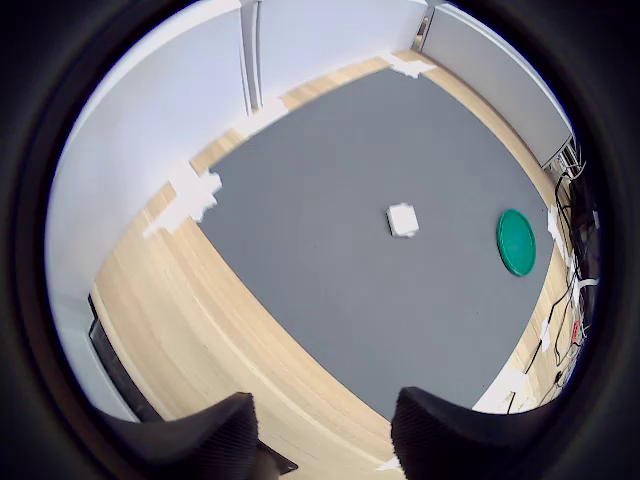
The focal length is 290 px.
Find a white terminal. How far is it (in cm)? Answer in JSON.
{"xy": [404, 220], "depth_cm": 24.6}
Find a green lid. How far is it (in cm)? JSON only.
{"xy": [516, 241], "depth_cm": 25.7}
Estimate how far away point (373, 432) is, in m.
0.201
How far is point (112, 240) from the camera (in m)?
0.221
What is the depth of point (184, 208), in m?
0.248
